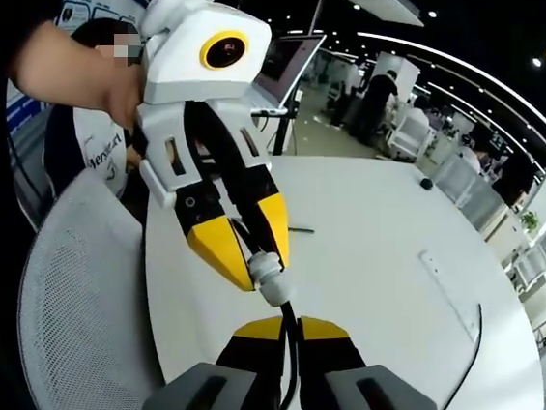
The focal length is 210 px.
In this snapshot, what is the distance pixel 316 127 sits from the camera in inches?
125.15

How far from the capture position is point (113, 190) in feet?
1.80

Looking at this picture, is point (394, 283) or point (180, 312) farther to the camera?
point (394, 283)

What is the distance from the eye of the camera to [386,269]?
0.35 metres

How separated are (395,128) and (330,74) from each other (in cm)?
330.9

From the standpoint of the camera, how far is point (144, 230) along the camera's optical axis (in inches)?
13.38

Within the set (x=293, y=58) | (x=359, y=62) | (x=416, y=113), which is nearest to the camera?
(x=293, y=58)

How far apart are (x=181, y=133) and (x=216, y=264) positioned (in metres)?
0.08

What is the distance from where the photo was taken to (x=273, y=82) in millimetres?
542

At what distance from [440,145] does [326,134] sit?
2.88m

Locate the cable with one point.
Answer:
(287,312)

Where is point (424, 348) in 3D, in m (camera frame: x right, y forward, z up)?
(0.270, 0.221, -0.255)

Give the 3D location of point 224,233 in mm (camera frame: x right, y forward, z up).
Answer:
(-26, 109, -15)

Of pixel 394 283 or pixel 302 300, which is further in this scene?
pixel 394 283

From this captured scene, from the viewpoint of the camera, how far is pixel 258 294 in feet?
0.92

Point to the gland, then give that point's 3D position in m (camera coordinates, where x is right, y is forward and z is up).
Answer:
(270, 273), at (-0.002, 0.113, -0.039)

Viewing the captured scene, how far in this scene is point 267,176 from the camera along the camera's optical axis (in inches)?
5.33

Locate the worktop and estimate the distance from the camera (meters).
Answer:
(374, 258), 0.371 meters

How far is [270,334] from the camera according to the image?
79mm

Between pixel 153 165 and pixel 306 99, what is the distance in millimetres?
4991
